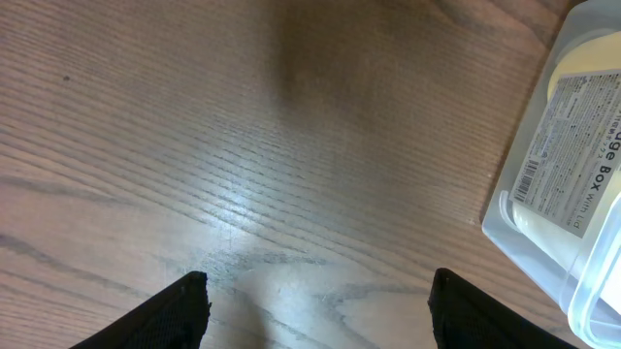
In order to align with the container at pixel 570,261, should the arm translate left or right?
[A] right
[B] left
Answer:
A
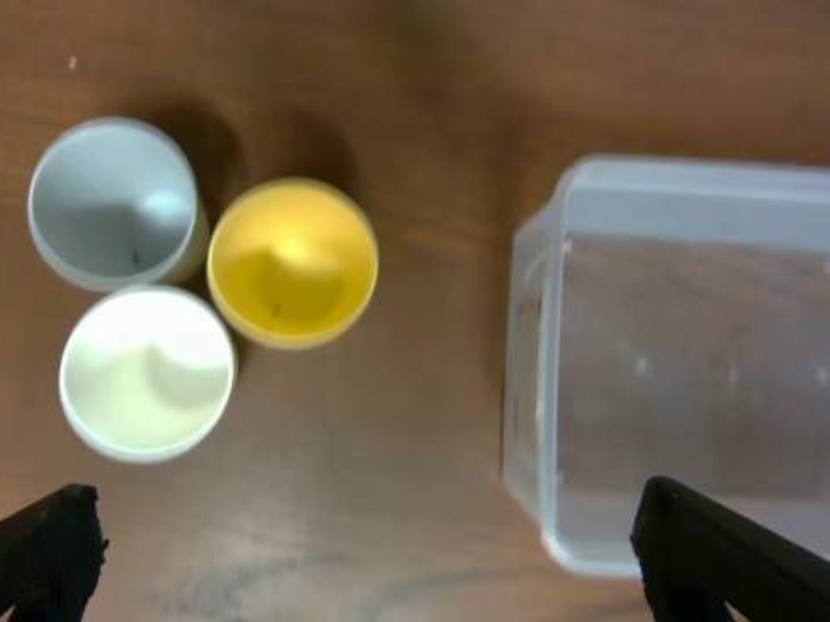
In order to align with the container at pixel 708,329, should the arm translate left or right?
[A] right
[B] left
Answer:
A
